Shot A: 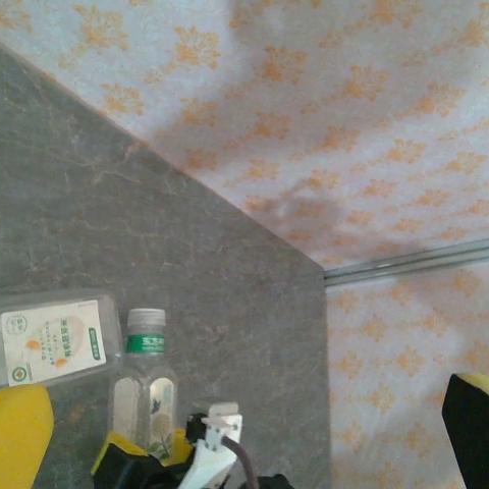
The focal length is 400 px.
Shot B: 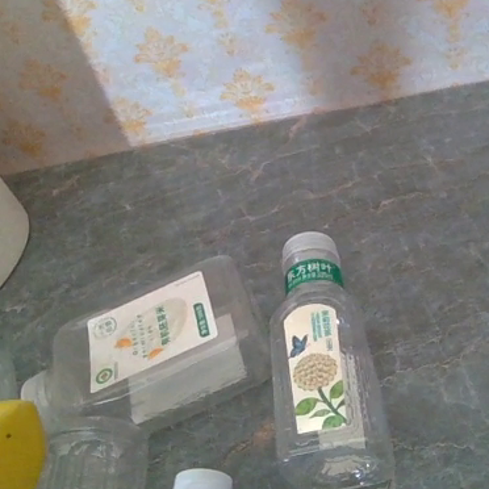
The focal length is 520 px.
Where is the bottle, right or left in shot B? right
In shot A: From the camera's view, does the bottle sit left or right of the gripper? left
